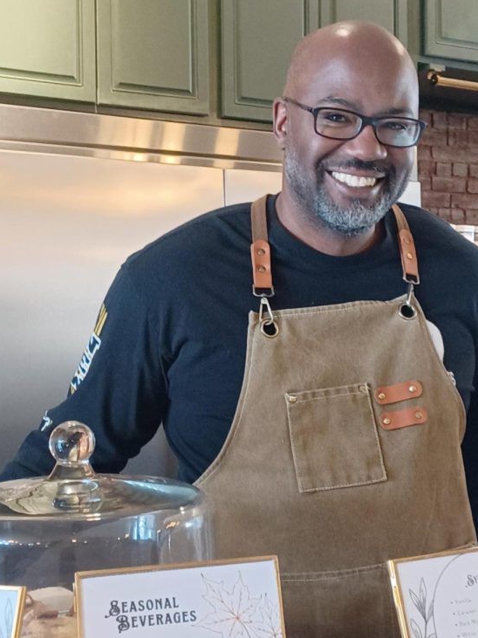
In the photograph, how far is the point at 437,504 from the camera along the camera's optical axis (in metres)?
1.50

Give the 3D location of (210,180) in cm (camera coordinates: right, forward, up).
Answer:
(-8, 276, 39)

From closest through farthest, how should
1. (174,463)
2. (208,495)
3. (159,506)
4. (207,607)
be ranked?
(207,607) → (159,506) → (208,495) → (174,463)

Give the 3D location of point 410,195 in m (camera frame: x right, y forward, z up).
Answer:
(0.56, 3.20, 0.40)

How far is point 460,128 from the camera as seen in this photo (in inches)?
160

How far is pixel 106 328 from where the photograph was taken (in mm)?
1568

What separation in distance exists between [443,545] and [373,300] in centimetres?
39

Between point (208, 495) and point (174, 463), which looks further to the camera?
point (174, 463)

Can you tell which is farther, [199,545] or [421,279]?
[421,279]

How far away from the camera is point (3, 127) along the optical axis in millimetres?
2506

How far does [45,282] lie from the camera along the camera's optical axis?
251 cm

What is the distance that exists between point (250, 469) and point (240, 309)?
0.81ft

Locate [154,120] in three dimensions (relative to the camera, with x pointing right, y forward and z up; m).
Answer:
(-0.24, 2.78, 0.56)

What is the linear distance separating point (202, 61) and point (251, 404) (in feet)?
5.54

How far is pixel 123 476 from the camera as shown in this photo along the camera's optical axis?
103 cm

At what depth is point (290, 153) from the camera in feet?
5.26

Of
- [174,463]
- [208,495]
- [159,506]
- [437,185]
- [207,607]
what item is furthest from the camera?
[437,185]

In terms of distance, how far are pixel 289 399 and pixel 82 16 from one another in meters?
1.63

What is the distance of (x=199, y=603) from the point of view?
0.70 m

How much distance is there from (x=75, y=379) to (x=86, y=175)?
3.50 feet

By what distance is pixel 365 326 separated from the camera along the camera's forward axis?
59.2 inches

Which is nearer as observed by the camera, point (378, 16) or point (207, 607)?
point (207, 607)

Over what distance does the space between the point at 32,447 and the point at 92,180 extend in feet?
4.03
